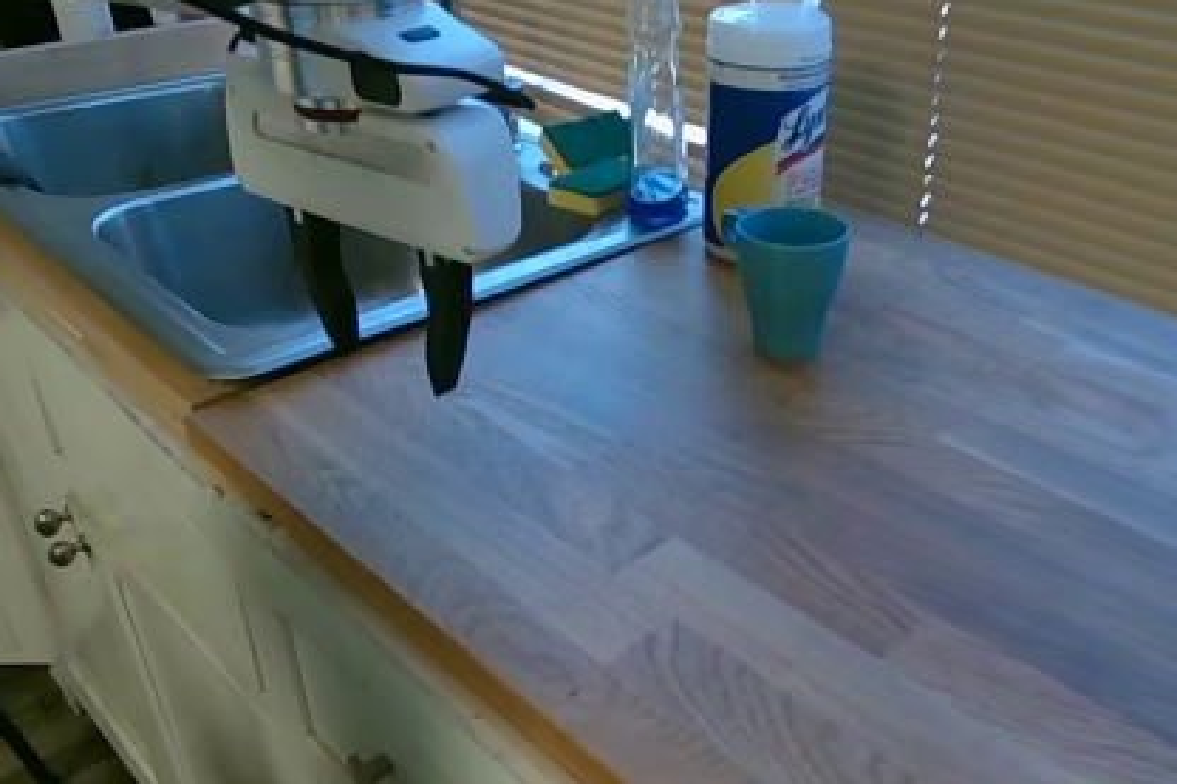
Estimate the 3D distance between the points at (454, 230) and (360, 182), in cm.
6.9
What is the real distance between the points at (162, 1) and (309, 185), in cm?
16.5
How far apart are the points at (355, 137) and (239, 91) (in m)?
0.091
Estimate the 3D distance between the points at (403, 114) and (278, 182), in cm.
13.5
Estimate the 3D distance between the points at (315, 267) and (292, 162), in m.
0.068
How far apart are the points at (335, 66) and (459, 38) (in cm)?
6.4
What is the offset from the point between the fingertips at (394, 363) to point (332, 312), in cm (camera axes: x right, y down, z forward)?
-3.8, -3.1, -0.1
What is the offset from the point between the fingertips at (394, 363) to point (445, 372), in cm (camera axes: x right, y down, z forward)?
3.8, 0.7, -3.3
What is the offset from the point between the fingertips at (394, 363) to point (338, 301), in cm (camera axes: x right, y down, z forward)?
-3.5, -3.8, 0.0
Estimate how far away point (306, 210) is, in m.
0.648
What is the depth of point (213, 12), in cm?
47.3
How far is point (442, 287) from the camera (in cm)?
61.0
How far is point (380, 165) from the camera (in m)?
0.583
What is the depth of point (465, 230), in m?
0.561
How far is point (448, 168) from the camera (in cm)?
54.4
